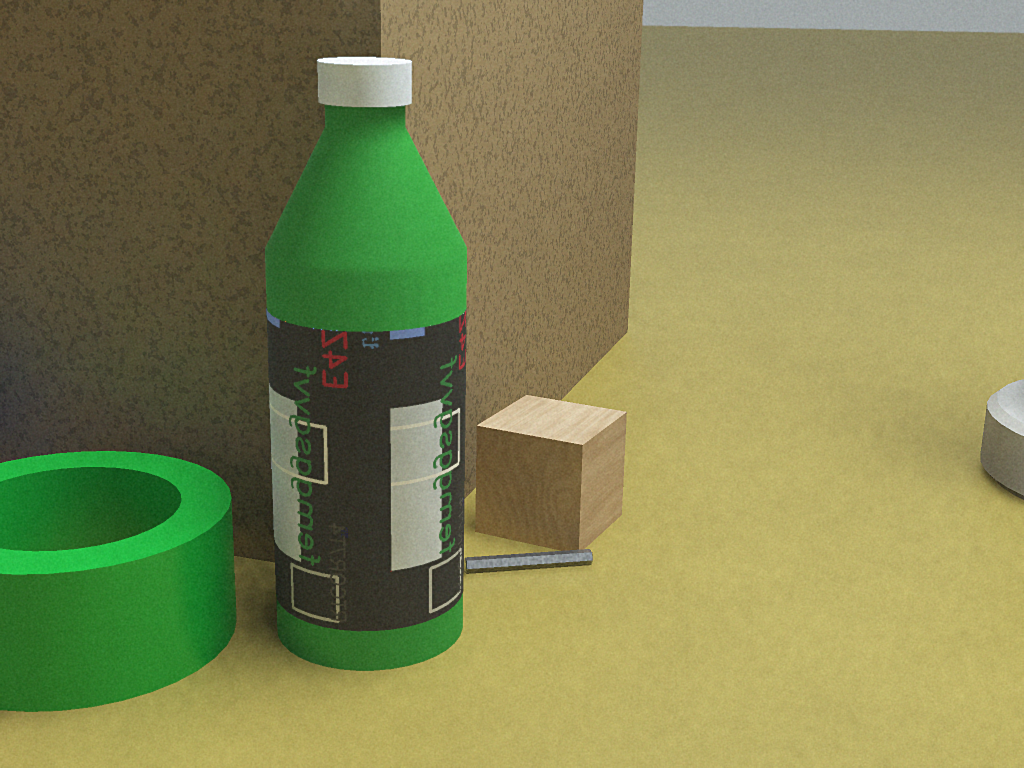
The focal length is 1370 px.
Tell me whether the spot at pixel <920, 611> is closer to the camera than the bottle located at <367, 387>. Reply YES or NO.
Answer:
NO
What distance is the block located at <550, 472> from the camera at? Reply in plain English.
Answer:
Estimated at 22.0 in.
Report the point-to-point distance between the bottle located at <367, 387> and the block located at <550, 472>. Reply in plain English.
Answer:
Estimated: 5.5 in.
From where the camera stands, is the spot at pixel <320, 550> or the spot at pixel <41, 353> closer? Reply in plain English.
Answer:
Should be the spot at pixel <320, 550>.
